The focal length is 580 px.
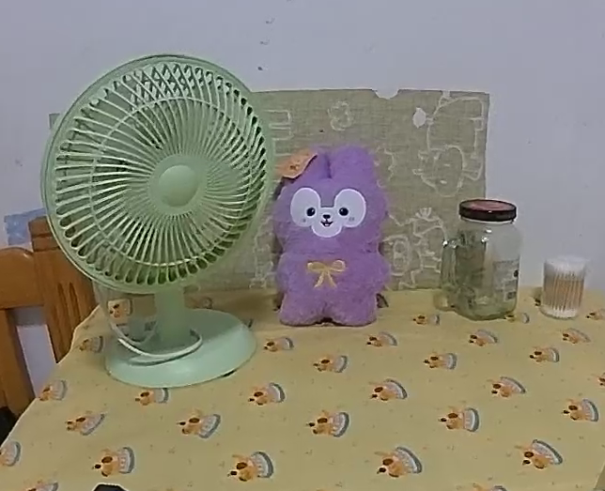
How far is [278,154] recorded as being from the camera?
0.753m

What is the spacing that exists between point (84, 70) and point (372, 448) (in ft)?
1.958

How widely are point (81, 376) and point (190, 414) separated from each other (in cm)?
16.1

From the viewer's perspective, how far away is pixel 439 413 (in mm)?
492

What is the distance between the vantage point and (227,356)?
605 millimetres

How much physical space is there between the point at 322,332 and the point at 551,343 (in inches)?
10.56

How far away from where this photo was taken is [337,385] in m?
0.550

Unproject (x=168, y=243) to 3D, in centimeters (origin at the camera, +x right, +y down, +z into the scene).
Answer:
(-11.6, -0.3, 49.6)

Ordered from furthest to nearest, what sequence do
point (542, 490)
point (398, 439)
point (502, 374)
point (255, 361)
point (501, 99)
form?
point (501, 99) → point (255, 361) → point (502, 374) → point (398, 439) → point (542, 490)

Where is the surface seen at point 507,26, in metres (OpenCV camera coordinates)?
(0.266, -0.302, 0.705)

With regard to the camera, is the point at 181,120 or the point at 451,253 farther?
the point at 451,253

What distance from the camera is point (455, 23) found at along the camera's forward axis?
2.319 feet

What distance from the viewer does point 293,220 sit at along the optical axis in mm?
700

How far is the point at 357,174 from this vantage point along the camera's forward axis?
71.4 cm

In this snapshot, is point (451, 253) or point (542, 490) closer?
point (542, 490)

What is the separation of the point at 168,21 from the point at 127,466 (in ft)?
1.780

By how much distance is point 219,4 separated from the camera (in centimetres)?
69.9

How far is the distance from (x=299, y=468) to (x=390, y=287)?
41.2 centimetres

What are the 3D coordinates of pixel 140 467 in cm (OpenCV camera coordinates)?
(-13.5, 17.6, 43.2)

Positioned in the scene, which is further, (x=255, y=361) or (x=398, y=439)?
(x=255, y=361)

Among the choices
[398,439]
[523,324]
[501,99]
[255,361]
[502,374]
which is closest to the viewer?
[398,439]

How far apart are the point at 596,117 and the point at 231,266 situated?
555mm

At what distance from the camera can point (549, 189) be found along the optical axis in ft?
2.502
